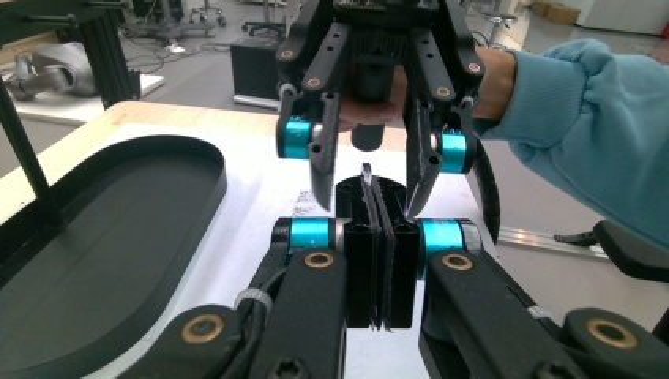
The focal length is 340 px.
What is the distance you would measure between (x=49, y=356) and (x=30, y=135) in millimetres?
1903

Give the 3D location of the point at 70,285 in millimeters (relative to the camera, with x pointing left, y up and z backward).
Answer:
(222, -80, -285)

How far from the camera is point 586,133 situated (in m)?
0.25

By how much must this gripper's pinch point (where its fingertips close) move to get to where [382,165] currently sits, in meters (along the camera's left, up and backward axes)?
(-0.058, 0.042, -0.368)

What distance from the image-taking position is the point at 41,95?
73.00 inches

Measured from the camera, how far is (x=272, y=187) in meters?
0.42

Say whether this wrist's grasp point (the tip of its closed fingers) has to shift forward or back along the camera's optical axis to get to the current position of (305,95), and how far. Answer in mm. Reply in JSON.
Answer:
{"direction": "forward", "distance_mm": 30}

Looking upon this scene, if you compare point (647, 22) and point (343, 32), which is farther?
point (647, 22)

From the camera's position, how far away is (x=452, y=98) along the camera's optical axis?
14.1cm

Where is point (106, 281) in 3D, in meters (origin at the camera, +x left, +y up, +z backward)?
(0.195, -0.079, -0.291)

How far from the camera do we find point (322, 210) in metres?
0.39

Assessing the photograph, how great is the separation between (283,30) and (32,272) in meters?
3.30

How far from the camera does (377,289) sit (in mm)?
84

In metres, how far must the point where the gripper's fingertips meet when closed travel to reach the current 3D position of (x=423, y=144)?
0.04

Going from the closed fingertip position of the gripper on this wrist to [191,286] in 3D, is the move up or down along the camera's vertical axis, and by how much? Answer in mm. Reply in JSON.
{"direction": "down", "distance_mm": 76}

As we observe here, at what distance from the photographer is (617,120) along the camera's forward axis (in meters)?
0.23

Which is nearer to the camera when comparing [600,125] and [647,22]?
[600,125]

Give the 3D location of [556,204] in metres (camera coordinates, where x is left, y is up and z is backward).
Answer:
(-1.017, -0.069, -1.562)

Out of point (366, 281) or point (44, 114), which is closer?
point (366, 281)

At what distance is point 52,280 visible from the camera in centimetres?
28.7

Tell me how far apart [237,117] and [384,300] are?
556 mm

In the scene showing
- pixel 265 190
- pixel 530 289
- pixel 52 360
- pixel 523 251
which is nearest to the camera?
pixel 52 360

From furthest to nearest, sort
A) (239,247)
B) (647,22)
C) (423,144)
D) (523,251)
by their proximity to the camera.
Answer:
(647,22), (523,251), (239,247), (423,144)

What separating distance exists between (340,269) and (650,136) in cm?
27.0

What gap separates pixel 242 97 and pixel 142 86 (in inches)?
24.49

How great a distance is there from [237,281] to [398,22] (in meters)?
0.24

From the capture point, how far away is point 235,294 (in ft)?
0.96
